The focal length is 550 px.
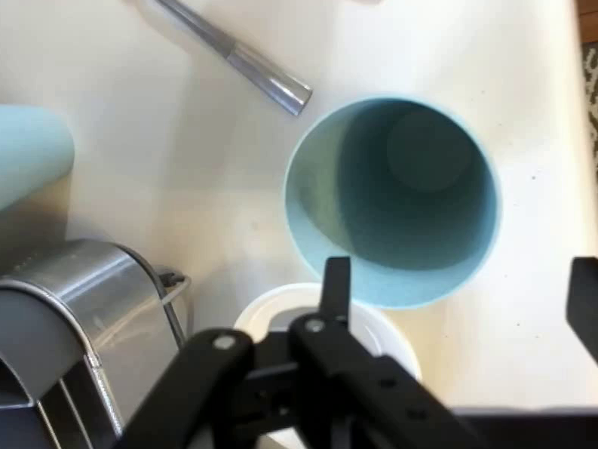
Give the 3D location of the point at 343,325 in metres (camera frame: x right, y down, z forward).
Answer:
(0.010, 0.023, 0.123)

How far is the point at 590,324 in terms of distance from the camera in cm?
14.4

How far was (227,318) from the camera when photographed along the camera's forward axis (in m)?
0.43

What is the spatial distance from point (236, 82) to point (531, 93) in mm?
187

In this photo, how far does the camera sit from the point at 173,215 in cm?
42.3

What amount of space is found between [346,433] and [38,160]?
356mm

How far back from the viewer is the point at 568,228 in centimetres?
32.2

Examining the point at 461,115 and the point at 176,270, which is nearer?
the point at 461,115

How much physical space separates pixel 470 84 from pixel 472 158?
43 millimetres

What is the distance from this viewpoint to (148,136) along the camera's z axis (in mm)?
409

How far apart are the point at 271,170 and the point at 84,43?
0.519 ft

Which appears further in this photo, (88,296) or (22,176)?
(22,176)

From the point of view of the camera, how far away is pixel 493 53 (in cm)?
30.9

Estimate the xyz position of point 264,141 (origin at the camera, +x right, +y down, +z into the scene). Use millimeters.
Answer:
(-23, -56, 379)

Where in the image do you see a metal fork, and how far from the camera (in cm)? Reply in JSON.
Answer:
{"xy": [213, 37], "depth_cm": 36.5}

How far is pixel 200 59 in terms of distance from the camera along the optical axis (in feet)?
1.24

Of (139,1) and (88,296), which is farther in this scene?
(139,1)

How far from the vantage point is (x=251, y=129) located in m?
0.38
